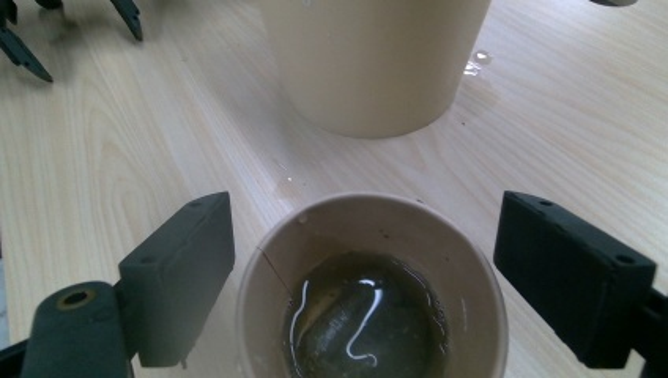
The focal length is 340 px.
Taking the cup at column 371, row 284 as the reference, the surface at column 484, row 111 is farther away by eleven centimetres.
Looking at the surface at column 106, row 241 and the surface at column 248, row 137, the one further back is the surface at column 248, row 137.
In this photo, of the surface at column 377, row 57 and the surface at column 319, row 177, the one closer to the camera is the surface at column 377, row 57.
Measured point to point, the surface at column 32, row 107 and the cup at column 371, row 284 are thirty centimetres apart.
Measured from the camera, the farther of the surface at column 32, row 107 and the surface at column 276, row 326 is the surface at column 32, row 107.
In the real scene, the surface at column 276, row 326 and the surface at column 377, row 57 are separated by fourteen centimetres, point to point.
